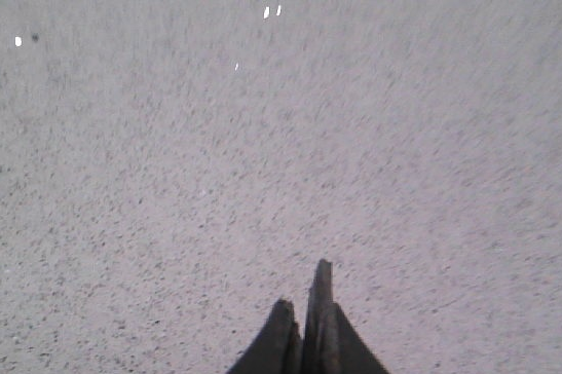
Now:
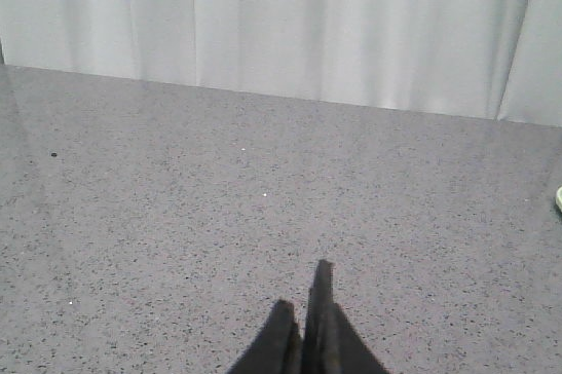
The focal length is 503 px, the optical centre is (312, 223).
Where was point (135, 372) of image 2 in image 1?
[147, 361]
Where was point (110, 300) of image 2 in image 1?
[114, 261]
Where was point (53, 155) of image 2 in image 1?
[34, 42]
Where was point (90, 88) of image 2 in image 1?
out of view
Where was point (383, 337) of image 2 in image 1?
[435, 309]
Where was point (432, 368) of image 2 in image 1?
[492, 353]
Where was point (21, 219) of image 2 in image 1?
[4, 144]
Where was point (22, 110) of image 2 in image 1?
out of view
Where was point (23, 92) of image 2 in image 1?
out of view
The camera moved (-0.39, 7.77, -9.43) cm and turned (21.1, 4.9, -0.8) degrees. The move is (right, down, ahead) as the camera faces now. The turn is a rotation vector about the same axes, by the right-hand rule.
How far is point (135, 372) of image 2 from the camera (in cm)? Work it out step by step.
In image 1: (147, 361)
Lens distortion: small
Without the rotation = (147, 361) rotated by (-21.1, -4.9, 0.8) degrees = (54, 602)
Shift in y = 602 - 372 = 230 px
Pixels from centre = 602 - 223 = 379 px
Depth = (focal length * move down - pixels from centre * move ahead) / shift = (503 * 7.77 - 379 * (-9.43)) / 230 = (3908.31 - (-3573.97)) / 230 = 7482.28 / 230 = 32.5 cm
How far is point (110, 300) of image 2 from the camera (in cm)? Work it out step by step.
In image 1: (114, 261)
Lens distortion: small
Without the rotation = (114, 261) rotated by (-21.1, -4.9, 0.8) degrees = (36, 465)
Shift in y = 465 - 300 = 165 px
Pixels from centre = 465 - 223 = 242 px
Depth = (focal length * move down - pixels from centre * move ahead) / shift = (503 * 7.77 - 242 * (-9.43)) / 165 = (3908.31 - (-2282.06)) / 165 = 6190.37 / 165 = 37.5 cm
